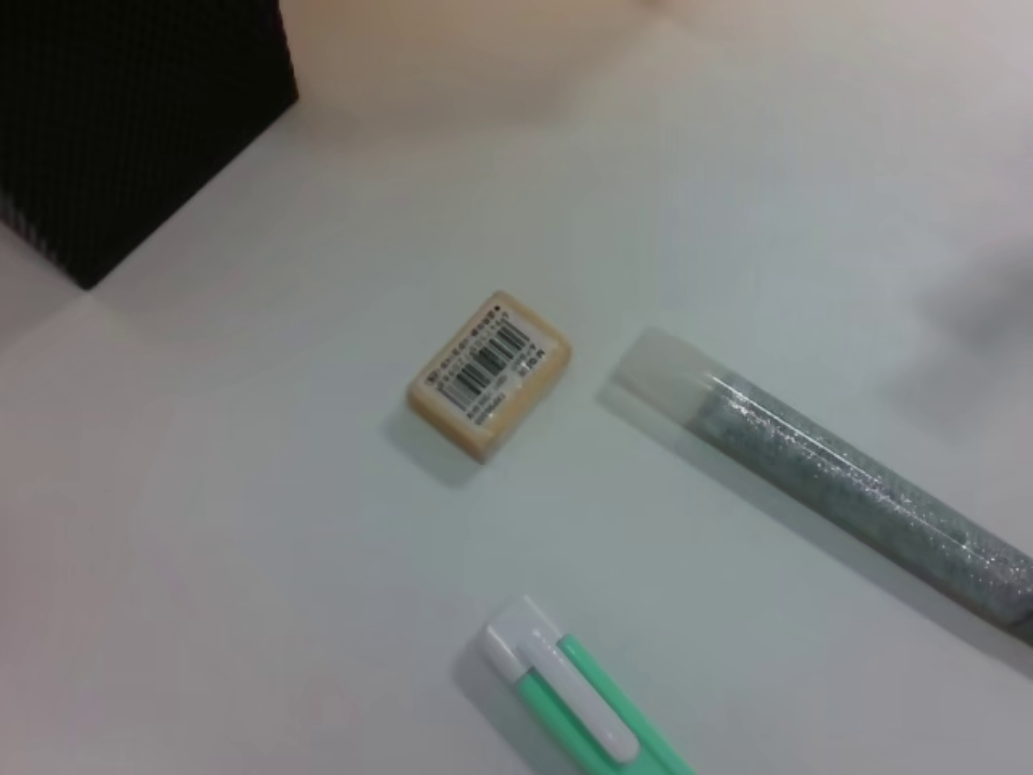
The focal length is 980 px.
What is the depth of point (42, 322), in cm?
22.6
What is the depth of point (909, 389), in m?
0.235
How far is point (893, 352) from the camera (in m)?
0.238
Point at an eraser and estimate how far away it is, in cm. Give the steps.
Position in the image: (475, 391)
Edge pixels: (440, 431), (539, 318)
Size in pixels = √((539 − 440)² + (431 − 318)²) = 150 px
True size ≈ 3.4 cm
Distance = focal length × true size / size in pixels = 980 × 3.4 / 150 = 22.2 cm
